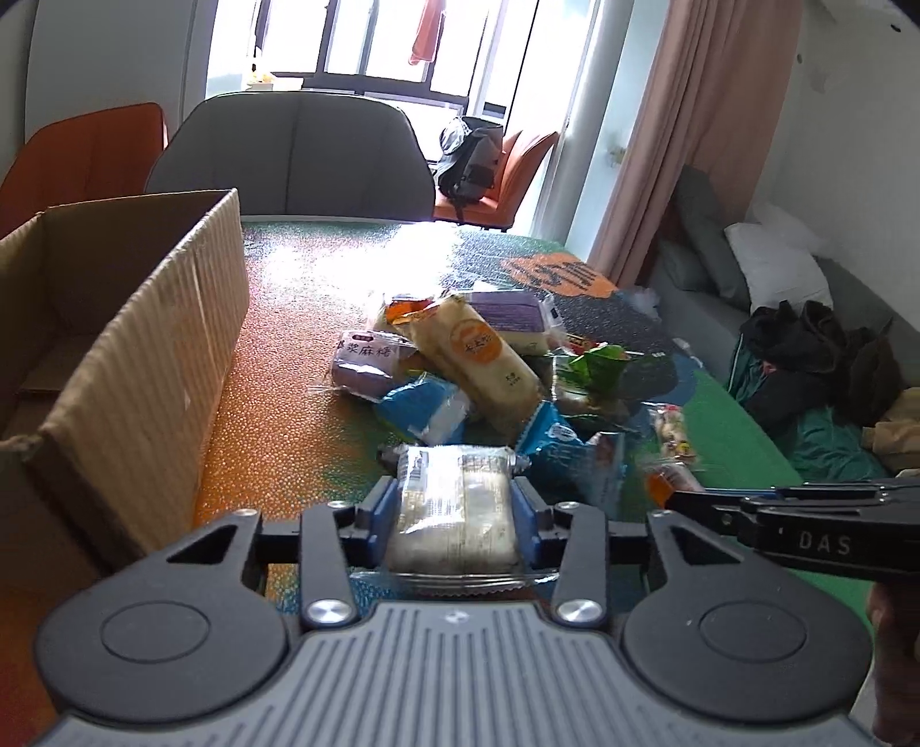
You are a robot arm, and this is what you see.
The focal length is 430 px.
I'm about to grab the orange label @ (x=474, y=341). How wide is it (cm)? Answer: around 3.1 centimeters
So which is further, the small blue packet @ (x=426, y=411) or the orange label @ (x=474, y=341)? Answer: the orange label
